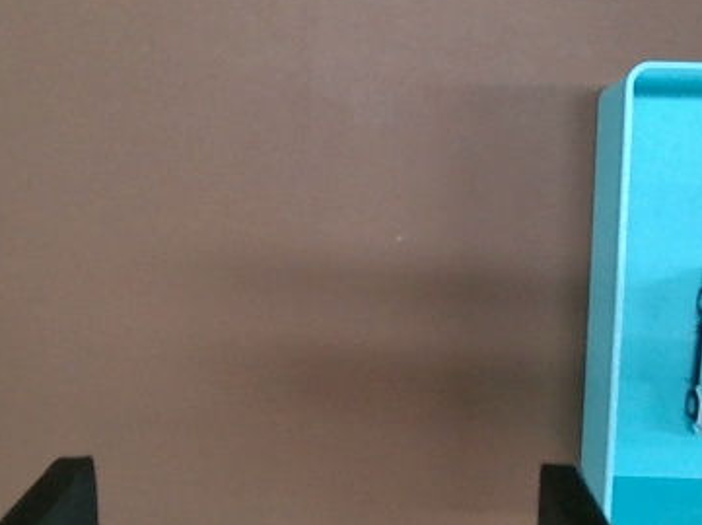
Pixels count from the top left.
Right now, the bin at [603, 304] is 38 cm from the gripper tips.
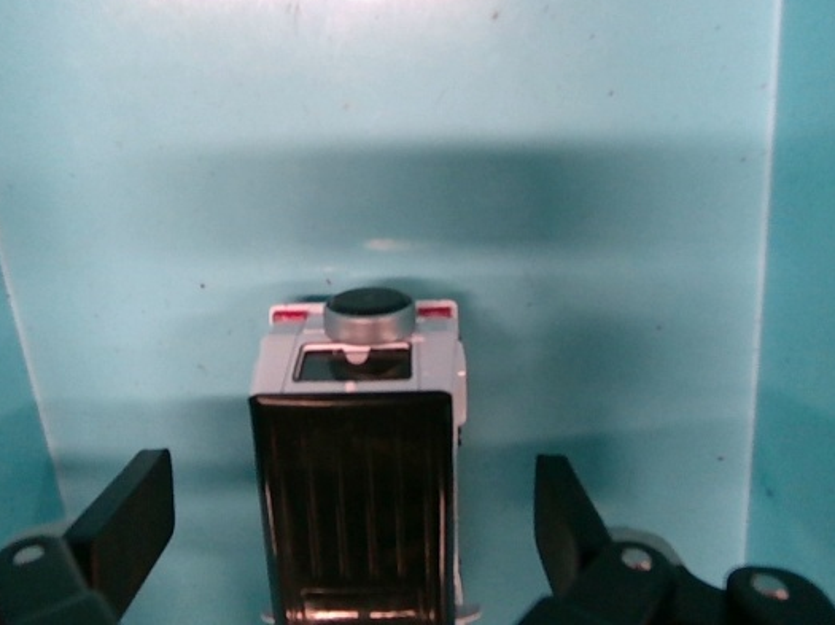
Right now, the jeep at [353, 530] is 3 cm from the gripper tips.
